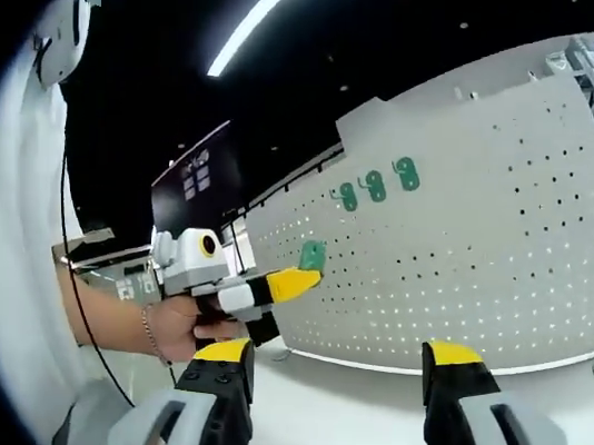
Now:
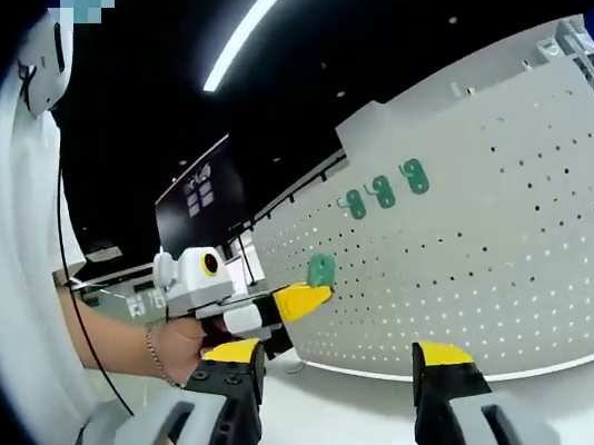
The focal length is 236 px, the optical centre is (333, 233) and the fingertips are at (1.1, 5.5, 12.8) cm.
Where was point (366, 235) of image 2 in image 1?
[356, 227]
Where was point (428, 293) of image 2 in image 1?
[413, 286]
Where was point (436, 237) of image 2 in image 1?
[423, 233]
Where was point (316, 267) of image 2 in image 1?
[308, 253]
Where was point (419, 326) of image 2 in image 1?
[403, 318]
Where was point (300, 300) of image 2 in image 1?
[291, 283]
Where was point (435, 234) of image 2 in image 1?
[423, 230]
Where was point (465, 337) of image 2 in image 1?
[447, 331]
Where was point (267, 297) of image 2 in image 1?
[260, 278]
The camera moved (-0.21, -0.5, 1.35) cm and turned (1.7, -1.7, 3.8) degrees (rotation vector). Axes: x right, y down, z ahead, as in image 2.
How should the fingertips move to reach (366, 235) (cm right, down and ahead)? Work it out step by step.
Match in image 1: (356, 227)
Lens distortion: small
With the camera's turn undone = (356, 227) rotated by (-1.7, 1.7, -3.8) degrees = (363, 232)
Disparity in x = 363 − 366 = -3 px, too small to triangulate
Depth ≈ 34.7 cm
Right of the camera = (x − centre x) × depth / focal length = (366 − 333) × 34.7 / 236 = 4.9 cm
Down from the camera = (y − centre y) × depth / focal length = (235 − 233) × 34.7 / 236 = 0.3 cm
Offset = (right, down, depth) − fingertips = (4.9, 0.3, 34.7) − (1.1, 5.5, 12.8) = (3.8, -5.2, 21.9) cm
Between the fingers? no
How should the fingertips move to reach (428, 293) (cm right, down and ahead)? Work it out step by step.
Match in image 1: (413, 286)
Lens distortion: small
With the camera's turn undone = (413, 286) rotated by (-1.7, 1.7, -3.8) degrees = (425, 288)
Disparity in y = 288 − 293 = -5 px, too small to triangulate
Depth ≈ 29.5 cm
Right of the camera ≈ 12.9 cm
Down from the camera ≈ 8.2 cm
Offset = (right, down, depth) − fingertips = (12.9, 8.2, 29.5) − (1.1, 5.5, 12.8) = (11.8, 2.7, 16.7) cm
Between the fingers? no
